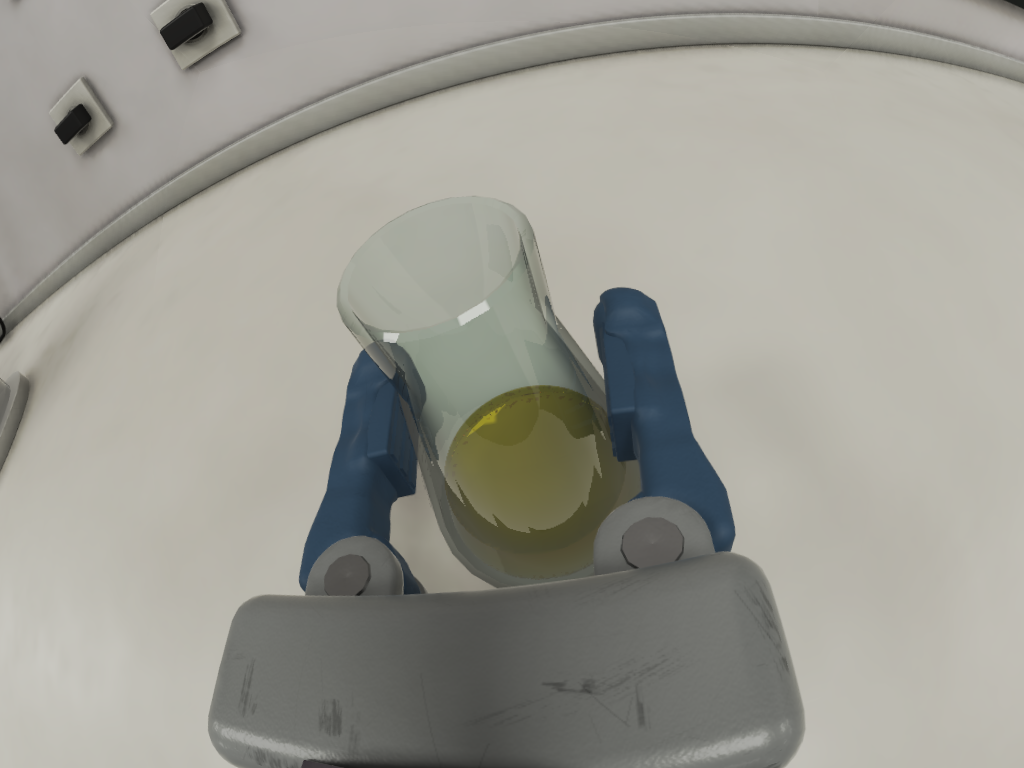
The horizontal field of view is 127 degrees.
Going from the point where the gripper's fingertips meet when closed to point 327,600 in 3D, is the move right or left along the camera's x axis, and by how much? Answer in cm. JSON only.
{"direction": "left", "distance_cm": 2.2}

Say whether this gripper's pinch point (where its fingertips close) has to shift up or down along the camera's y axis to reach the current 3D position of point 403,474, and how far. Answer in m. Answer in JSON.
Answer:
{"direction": "down", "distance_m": 0.029}

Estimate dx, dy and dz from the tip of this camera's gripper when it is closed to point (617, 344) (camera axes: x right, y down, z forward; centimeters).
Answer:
(2.5, 0.0, -2.3)

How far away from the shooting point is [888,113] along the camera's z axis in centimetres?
24.0

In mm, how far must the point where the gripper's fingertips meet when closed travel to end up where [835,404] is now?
125

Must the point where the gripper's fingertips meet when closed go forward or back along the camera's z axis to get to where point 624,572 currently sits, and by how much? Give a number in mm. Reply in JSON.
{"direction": "back", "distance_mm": 75}

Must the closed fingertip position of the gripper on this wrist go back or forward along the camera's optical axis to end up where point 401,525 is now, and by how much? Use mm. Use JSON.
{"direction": "forward", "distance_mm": 37}

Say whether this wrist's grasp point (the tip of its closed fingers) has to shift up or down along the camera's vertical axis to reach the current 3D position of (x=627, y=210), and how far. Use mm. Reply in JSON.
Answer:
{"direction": "up", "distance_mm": 82}

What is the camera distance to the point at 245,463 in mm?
194

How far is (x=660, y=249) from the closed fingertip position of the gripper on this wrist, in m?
0.122

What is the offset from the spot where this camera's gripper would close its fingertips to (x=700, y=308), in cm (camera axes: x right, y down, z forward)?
(8.1, -2.2, 5.8)

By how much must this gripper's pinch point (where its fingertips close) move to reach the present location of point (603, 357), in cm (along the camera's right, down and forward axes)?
(2.2, 0.3, -2.2)

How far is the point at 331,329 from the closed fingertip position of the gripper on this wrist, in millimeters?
142

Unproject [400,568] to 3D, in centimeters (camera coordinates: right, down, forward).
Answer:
(-1.9, 3.2, 7.3)

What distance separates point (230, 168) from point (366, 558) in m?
0.559

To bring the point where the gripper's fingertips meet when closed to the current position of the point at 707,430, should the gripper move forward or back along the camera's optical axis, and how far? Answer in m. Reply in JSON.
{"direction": "forward", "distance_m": 0.029}

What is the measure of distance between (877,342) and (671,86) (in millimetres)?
273

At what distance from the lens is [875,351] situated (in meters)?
0.148

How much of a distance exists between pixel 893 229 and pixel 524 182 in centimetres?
21.7

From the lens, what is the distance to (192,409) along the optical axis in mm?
227
